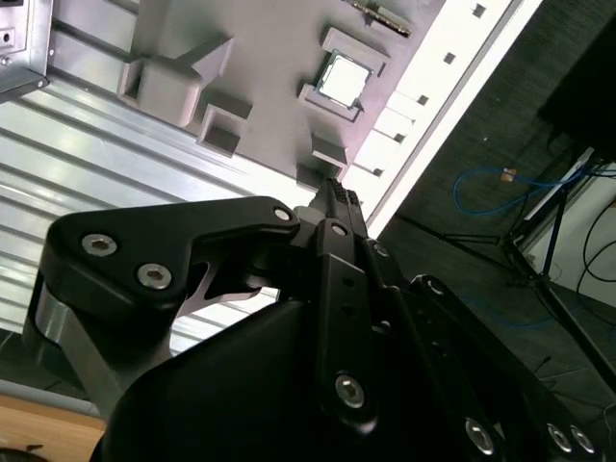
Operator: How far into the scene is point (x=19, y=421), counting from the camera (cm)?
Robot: Close to 83.5 cm.
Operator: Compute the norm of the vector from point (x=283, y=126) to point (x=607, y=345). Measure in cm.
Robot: Around 205.2 cm.
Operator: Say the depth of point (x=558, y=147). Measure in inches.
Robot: Close to 49.5 in.
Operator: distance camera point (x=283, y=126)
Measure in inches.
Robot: 13.9 in, roughly.
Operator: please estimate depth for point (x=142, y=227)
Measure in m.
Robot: Depth: 0.084 m.
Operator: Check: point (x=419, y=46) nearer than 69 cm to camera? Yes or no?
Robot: Yes.
